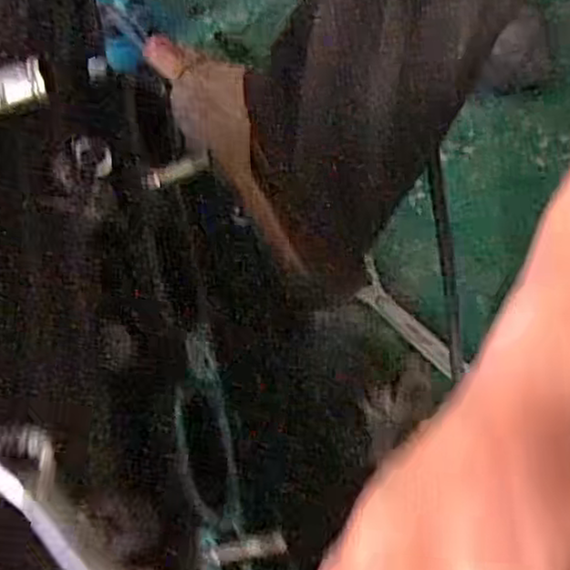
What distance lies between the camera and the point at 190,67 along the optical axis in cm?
54.1

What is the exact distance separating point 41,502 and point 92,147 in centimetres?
19.9

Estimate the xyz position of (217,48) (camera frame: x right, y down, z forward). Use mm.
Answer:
(-99, -345, 1027)

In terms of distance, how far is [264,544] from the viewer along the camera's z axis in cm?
28.6

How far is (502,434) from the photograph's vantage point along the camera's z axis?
16.1 centimetres

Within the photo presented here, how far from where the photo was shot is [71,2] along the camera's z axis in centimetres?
34.9

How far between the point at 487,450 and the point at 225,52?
3.158ft

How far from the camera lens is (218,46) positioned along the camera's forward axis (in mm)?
1025

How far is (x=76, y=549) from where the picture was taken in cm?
17.7

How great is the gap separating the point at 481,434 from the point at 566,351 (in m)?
0.031

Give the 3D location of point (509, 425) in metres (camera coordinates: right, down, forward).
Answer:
(0.050, 0.031, 0.161)

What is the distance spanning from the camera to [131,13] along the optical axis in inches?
27.37

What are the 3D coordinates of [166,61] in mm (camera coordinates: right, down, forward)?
(-90, -169, 532)

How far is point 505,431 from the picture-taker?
0.161 metres

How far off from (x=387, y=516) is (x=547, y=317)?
0.061m

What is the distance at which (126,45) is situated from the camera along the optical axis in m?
0.739

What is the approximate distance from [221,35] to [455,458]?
3.133 ft

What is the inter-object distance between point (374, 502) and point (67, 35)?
11.11 inches
